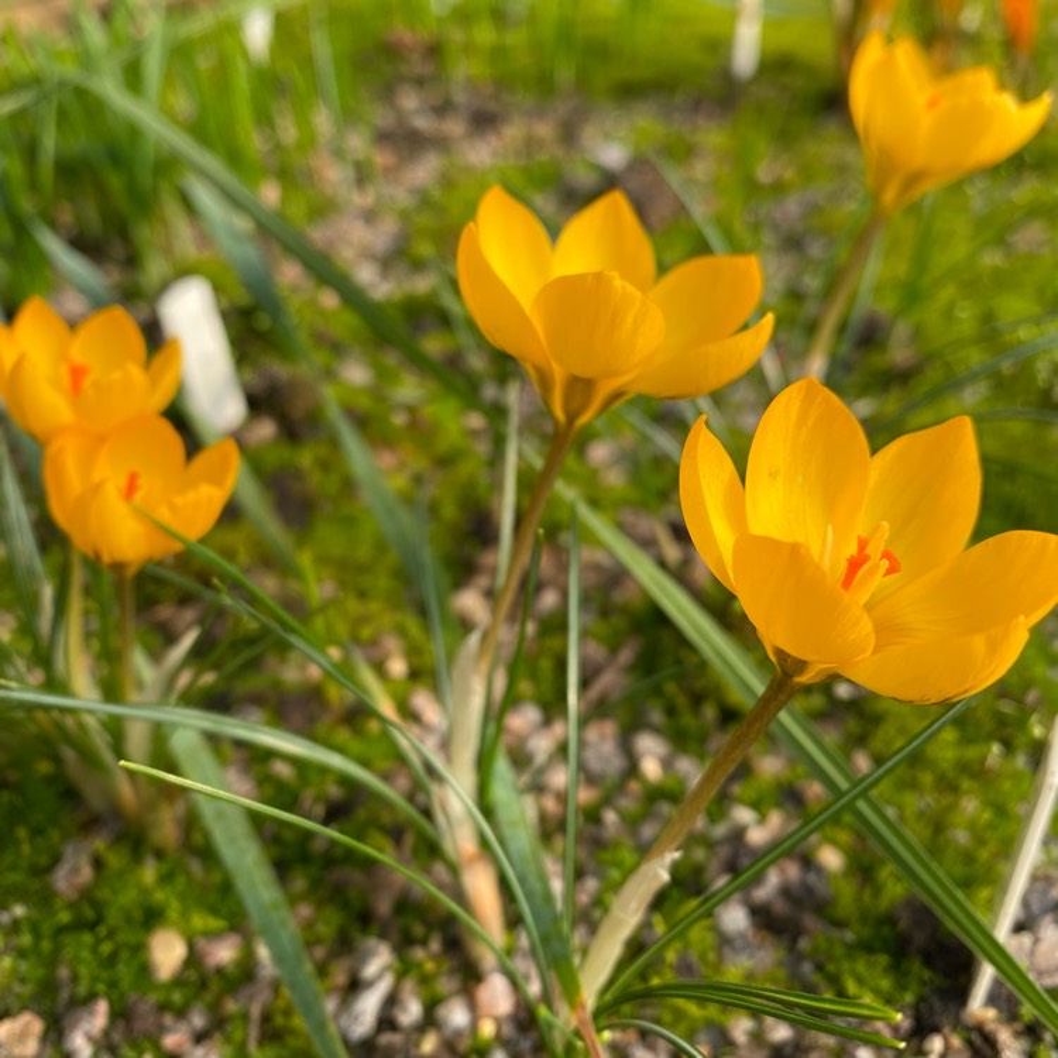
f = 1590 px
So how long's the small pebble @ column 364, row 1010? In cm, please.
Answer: Approximately 1.3 centimetres.
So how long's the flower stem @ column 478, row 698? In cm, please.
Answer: Approximately 8.6 centimetres.
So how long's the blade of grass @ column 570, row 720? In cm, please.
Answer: Approximately 6.1 centimetres.
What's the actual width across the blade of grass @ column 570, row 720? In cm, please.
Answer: 0.2 centimetres, roughly.
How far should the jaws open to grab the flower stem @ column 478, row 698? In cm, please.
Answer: Looks like 0.5 centimetres.
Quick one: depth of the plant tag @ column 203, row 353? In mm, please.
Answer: Approximately 333 millimetres.
